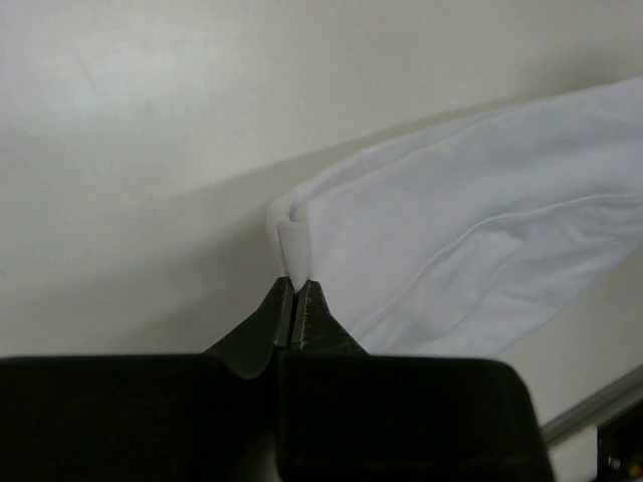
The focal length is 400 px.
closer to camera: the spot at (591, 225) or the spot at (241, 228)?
the spot at (241, 228)

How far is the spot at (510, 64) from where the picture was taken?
0.303 m

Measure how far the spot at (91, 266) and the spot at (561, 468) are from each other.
0.495 m

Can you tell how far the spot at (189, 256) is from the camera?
0.232 m

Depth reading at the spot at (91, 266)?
0.212 m

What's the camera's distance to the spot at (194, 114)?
0.220 m

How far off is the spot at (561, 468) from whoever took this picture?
0.420 m

